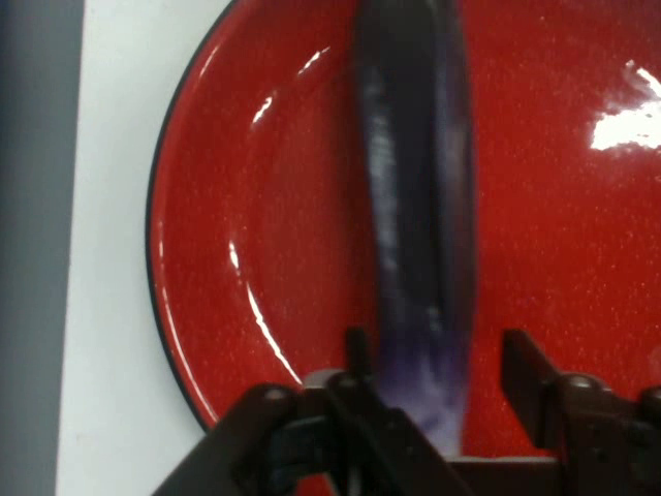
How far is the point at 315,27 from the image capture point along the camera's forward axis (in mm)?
249

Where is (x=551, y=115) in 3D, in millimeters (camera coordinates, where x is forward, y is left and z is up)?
(238, -83, 50)

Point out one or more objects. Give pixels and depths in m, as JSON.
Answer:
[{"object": "red plate", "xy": [270, 207], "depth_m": 0.254}, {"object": "eggplant", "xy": [418, 238], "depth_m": 0.223}]

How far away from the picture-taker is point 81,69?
285mm

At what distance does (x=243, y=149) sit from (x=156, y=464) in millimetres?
134

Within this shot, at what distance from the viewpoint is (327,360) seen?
9.65 inches

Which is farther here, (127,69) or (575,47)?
(127,69)

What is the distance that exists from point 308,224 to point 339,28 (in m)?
0.079

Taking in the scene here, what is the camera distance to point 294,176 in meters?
0.255

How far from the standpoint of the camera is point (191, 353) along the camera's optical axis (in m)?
0.233

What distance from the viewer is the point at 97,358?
26.9 centimetres

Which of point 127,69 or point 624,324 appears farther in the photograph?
point 127,69

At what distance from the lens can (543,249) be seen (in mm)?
235

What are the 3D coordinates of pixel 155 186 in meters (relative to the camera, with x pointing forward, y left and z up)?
(0.236, 0.066, 0.023)

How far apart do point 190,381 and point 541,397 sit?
0.438 feet

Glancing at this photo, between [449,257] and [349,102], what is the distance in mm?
78

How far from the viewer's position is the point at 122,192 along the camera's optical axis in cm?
27.5

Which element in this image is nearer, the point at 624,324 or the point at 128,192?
the point at 624,324
